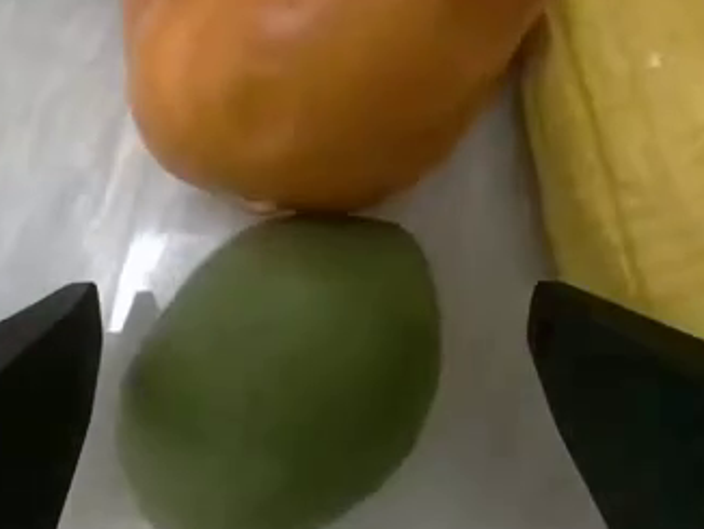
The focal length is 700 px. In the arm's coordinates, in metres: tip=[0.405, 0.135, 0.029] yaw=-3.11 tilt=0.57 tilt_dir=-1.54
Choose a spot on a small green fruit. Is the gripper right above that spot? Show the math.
Small green fruit: at (286, 383)
Spot straight below the gripper: (315, 318)
Offset right in the picture ≈ -0.005 m
Offset up in the picture ≈ -0.009 m
Picture right, in the arm's axes = (cos(yaw), sin(yaw)) = (cos(-3.11), sin(-3.11)) = (-1.000, -0.032)
Picture up, in the arm's axes = (-sin(yaw), cos(yaw)) = (0.032, -1.000)
Move = offset right * picture right + offset up * picture up = -0.005 * (-1.000, -0.032) + (-0.009) * (0.032, -1.000) = (0.005, 0.009) m
Goal = tip + move = (0.405, 0.135) + (0.005, 0.009) = (0.410, 0.144) m
Length of the move = sqrt(0.005^2 + 0.009^2) = 0.010 m
Lined up (within 0.02 m)? 0.010 < 0.02, so yes
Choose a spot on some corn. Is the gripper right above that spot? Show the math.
Corn: at (677, 191)
Spot straight below the gripper: (315, 318)
Offset right in the picture ≈ 0.053 m
Offset up in the picture ≈ 0.017 m
Picture right, in the arm's axes = (cos(yaw), sin(yaw)) = (cos(-3.11), sin(-3.11)) = (-1.000, -0.032)
Picture up, in the arm's axes = (-sin(yaw), cos(yaw)) = (0.032, -1.000)
Move = offset right * picture right + offset up * picture up = 0.053 * (-1.000, -0.032) + 0.017 * (0.032, -1.000) = (-0.052, -0.019) m
Goal = tip + move = (0.405, 0.135) + (-0.052, -0.019) = (0.353, 0.116) m
Length of the move = sqrt((-0.052)^2 + (-0.019)^2) = 0.055 m
Lined up (within 0.02 m)? 0.055 >= 0.02, so no
